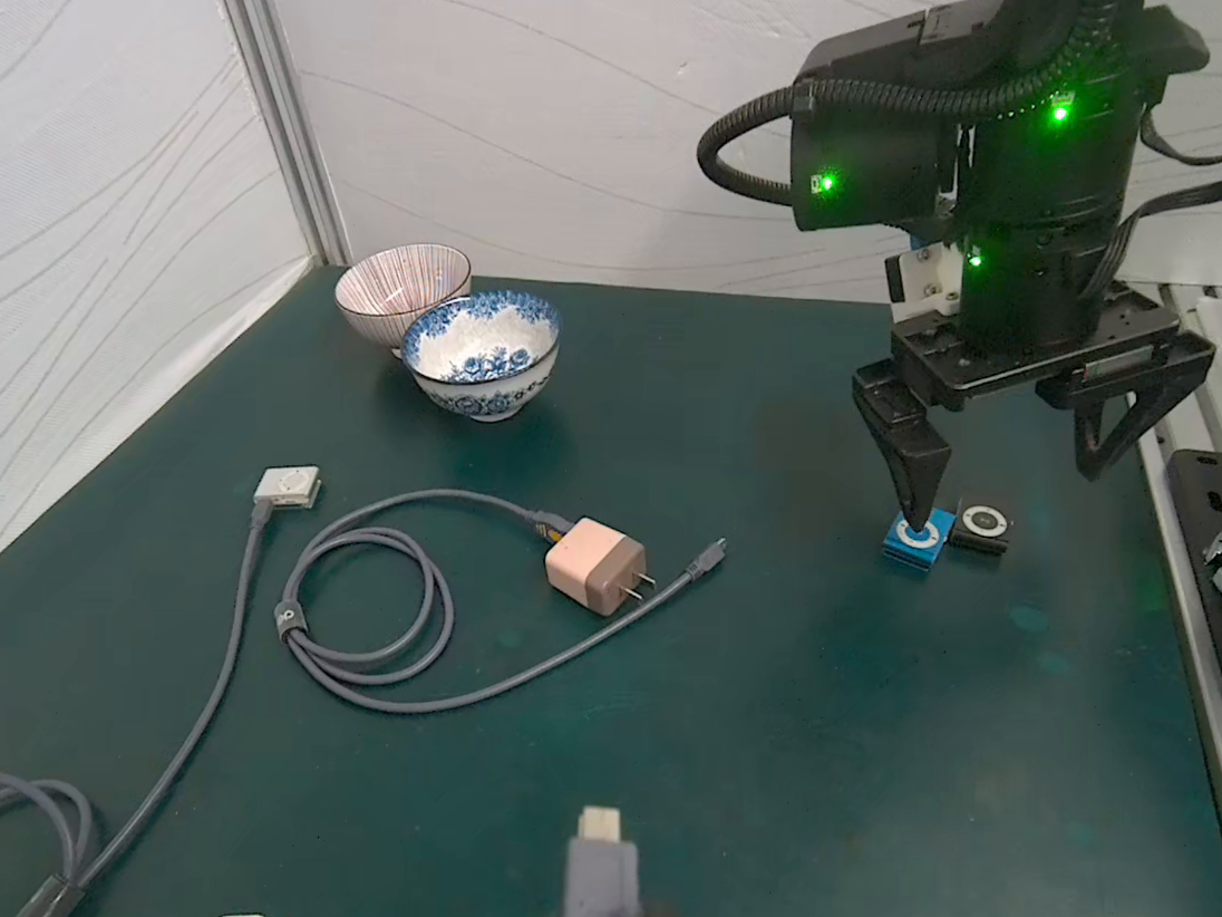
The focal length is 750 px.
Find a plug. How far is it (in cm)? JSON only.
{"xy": [595, 560], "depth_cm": 42.3}
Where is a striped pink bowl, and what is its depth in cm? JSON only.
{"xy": [410, 277], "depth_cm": 65.1}
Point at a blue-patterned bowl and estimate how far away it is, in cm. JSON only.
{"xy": [477, 351], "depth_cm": 59.3}
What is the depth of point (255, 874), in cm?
35.2
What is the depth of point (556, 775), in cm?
36.7
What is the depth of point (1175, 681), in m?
0.363
